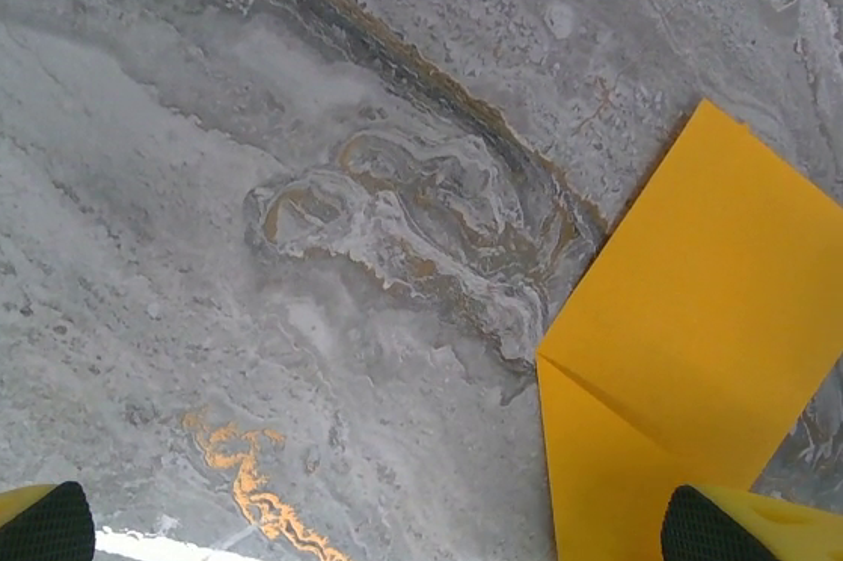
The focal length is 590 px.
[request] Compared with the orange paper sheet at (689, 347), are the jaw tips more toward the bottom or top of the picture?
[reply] Bottom
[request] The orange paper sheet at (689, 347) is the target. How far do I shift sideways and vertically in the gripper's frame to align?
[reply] Right: 11 centimetres / down: 4 centimetres
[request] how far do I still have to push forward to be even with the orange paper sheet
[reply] 11 centimetres
